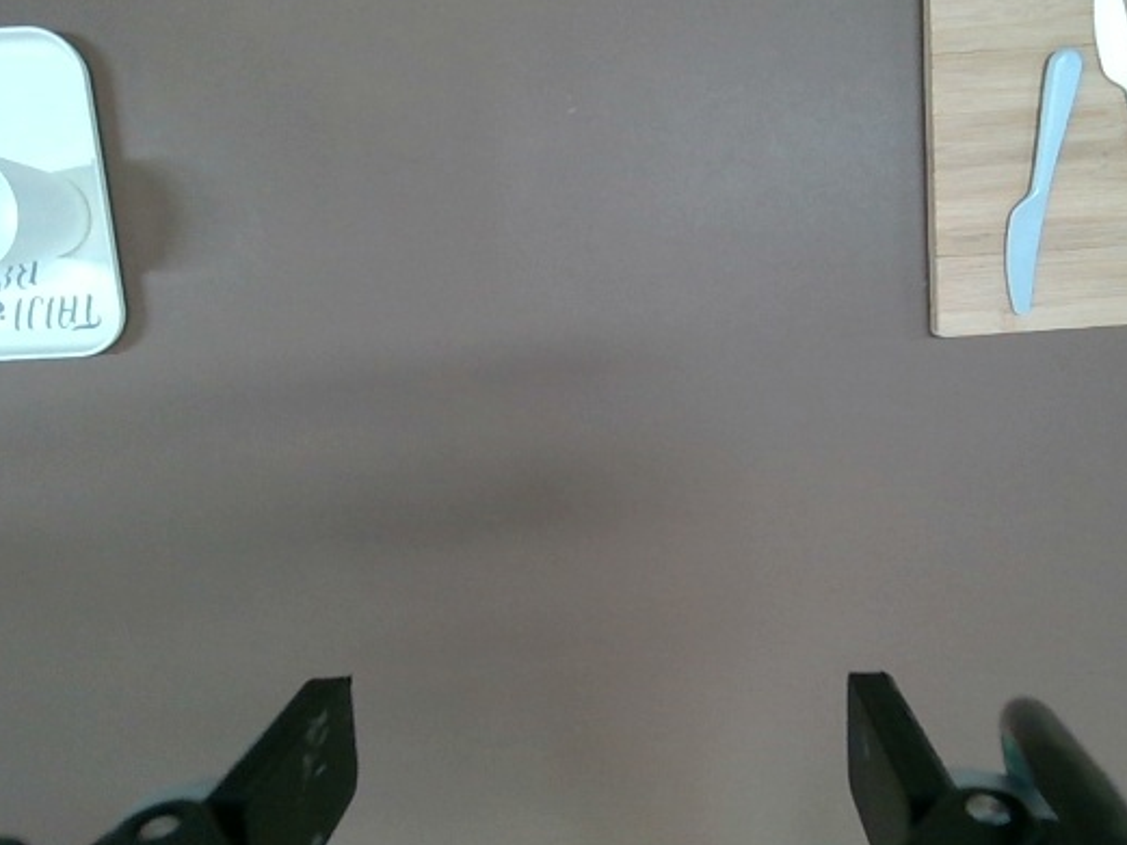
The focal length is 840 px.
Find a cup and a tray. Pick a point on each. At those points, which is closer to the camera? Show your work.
Cup: at (3, 206), depth ≈ 50.5 cm
Tray: at (24, 89), depth ≈ 56.1 cm
Comparison: 50.5 < 56.1
Closer: cup
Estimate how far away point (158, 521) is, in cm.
61.6
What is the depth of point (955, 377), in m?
0.590
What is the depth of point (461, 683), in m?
0.634
